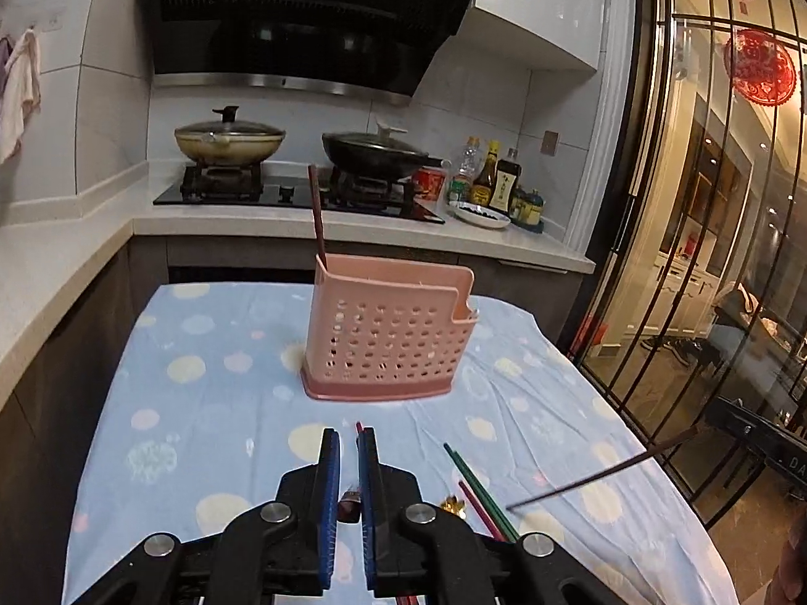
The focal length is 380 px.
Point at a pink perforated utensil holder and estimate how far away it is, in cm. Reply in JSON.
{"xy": [390, 334], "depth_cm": 38.7}
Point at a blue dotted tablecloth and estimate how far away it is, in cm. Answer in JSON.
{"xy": [200, 407], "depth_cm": 36.6}
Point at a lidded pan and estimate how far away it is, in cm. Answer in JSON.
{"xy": [228, 140], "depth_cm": 82.1}
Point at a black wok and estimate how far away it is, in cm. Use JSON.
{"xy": [379, 148], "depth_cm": 91.6}
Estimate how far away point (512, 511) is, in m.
0.316
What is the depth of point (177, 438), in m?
0.327
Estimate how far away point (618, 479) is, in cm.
36.0
